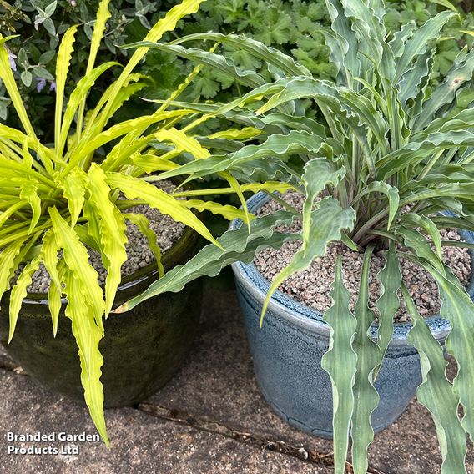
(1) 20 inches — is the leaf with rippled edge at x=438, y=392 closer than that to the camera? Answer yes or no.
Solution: no
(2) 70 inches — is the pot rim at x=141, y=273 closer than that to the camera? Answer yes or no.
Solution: yes
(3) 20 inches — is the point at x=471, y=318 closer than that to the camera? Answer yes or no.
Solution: no
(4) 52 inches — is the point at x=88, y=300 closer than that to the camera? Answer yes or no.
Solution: yes
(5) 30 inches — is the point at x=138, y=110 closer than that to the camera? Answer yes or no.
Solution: no
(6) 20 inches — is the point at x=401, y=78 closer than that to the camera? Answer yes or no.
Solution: no
